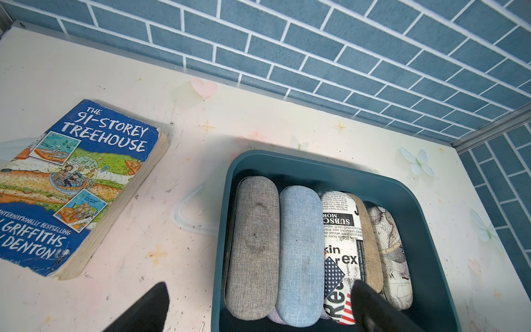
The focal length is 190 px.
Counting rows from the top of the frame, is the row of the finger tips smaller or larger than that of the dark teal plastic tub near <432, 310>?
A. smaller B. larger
A. smaller
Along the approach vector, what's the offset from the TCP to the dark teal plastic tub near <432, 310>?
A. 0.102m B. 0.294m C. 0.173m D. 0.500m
A. 0.102m
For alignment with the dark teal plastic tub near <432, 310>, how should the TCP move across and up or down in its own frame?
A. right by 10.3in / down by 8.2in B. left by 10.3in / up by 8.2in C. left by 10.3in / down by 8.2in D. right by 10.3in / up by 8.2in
A. right by 10.3in / down by 8.2in
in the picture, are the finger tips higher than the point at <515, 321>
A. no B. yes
B. yes
